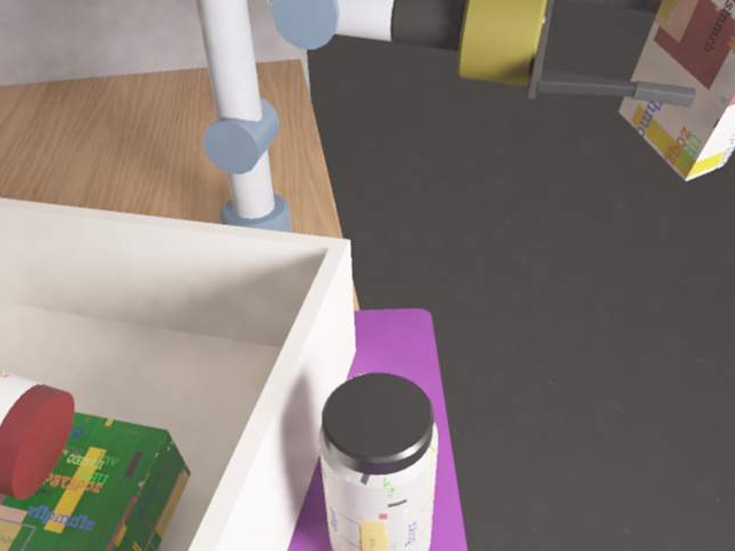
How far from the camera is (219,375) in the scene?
53.8cm

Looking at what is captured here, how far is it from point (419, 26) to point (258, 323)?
0.276 m

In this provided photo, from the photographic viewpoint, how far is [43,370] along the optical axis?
547 mm

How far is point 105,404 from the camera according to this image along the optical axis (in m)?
0.516

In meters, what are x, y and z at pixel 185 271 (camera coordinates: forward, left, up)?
(0.530, 0.151, 0.003)

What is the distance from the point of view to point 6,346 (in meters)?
0.571

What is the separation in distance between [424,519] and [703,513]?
3.680ft

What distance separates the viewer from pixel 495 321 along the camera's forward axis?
1683 millimetres

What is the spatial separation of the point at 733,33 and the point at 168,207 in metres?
0.578

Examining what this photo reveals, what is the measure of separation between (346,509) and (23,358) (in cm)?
35.9

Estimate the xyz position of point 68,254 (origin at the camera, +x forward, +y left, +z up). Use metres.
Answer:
(0.550, 0.259, 0.018)

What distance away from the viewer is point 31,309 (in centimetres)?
60.9

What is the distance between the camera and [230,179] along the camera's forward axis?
2.107 ft

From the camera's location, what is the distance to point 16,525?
0.357 m

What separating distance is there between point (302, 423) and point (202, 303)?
0.587 ft

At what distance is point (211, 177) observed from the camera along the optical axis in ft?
2.621

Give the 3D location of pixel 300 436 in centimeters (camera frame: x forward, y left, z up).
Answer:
(41.9, 4.4, -10.5)
